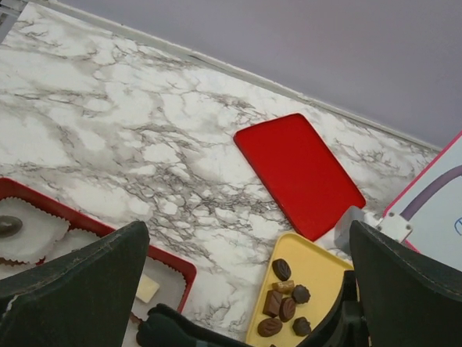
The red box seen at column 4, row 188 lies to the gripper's left.
